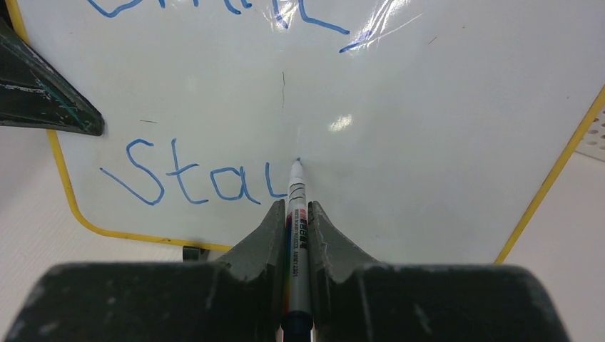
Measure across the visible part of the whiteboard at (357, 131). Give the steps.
Real size ~ 30.4 cm
Opposite edges: (105, 131), (575, 131)
Size in pixels = 575 - 105 = 470 px
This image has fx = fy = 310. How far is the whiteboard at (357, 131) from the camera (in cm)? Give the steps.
Depth = focal length * real size / size in pixels = 310 * 30.4 / 470 = 20.1 cm
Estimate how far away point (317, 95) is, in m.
0.189
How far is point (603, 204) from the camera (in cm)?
33.8
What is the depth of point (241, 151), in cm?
21.1
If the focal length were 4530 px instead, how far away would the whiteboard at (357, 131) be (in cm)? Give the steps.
Depth = focal length * real size / size in pixels = 4530 * 30.4 / 470 = 293.0 cm
